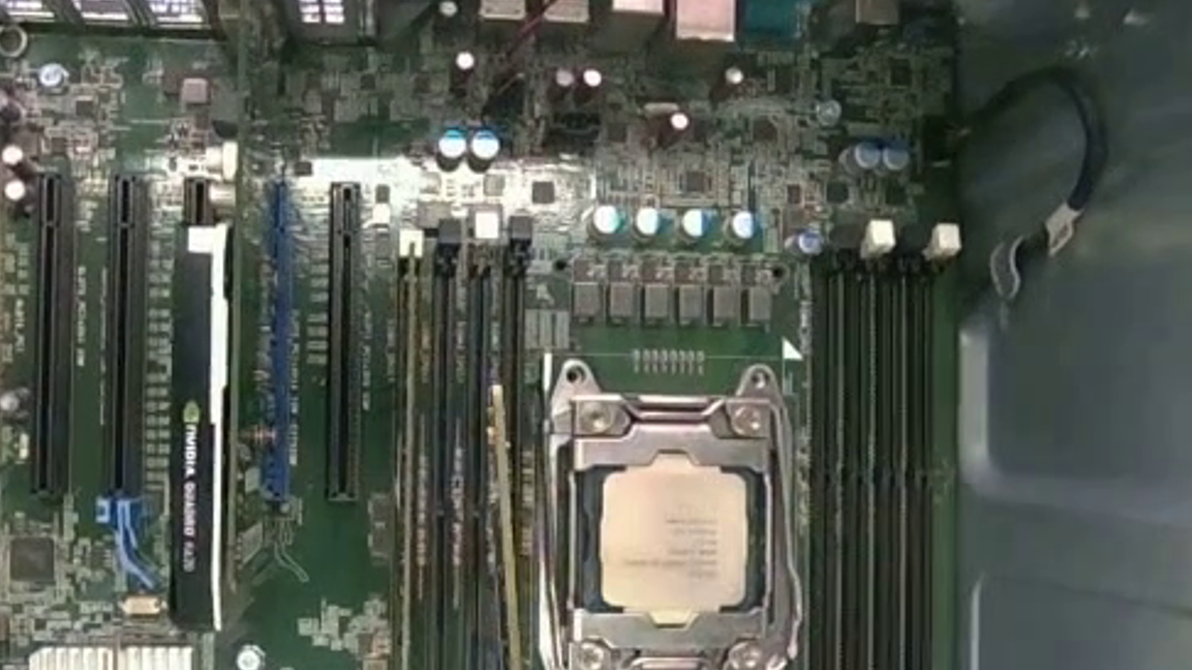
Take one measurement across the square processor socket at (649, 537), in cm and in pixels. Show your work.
Real span ≈ 7.6 cm
Edge pixels: (538, 537), (790, 537)
Apparent span = 790 − 538 = 252 px
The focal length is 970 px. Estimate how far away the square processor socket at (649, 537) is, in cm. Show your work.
Depth = focal length × real span ÷ apparent span = 970 × 7.6 ÷ 252 = 29.3 cm
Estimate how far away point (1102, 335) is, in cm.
24.4
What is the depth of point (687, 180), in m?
0.289
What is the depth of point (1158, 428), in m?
0.224
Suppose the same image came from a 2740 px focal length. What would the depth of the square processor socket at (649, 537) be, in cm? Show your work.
Depth = focal length × real span ÷ apparent span = 2740 × 7.6 ÷ 252 = 82.6 cm
